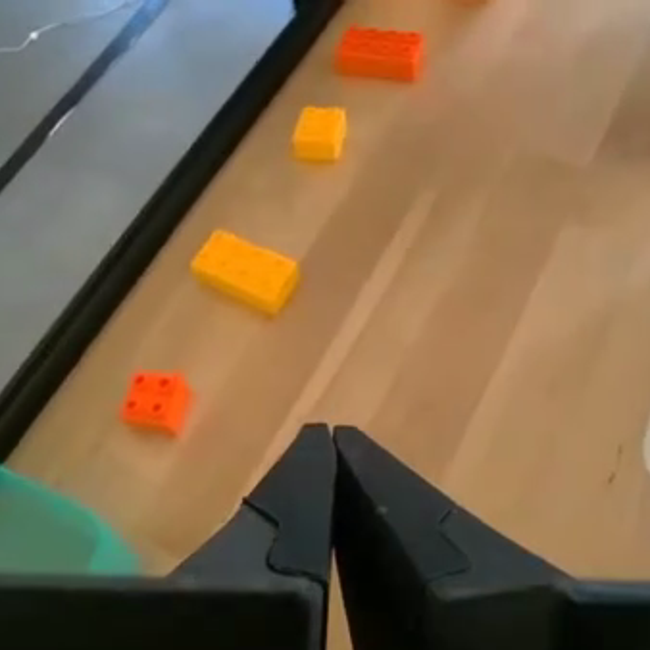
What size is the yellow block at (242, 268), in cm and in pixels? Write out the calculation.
Physical size ≈ 6.9 cm
Endpoints: (202, 248), (292, 293)
Apparent size = sqrt((292 - 202)^2 + (293 - 248)^2) = 101 px
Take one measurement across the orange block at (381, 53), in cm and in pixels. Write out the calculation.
Physical size ≈ 6.7 cm
Endpoints: (338, 50), (422, 57)
Apparent size = sqrt((422 - 338)^2 + (57 - 50)^2) = 84 px
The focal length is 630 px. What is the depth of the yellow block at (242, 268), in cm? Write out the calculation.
Depth = focal length * physical size / apparent size = 630 * 6.9 / 101 = 43.0 cm
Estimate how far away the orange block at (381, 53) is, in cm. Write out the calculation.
Depth = focal length * physical size / apparent size = 630 * 6.7 / 84 = 50.2 cm
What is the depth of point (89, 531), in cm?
29.6
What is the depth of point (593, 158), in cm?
41.6
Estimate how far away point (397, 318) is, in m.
0.386
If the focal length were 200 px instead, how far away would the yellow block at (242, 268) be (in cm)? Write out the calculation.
Depth = focal length * physical size / apparent size = 200 * 6.9 / 101 = 13.7 cm
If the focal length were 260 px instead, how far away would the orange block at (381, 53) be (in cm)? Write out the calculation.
Depth = focal length * physical size / apparent size = 260 * 6.7 / 84 = 20.7 cm
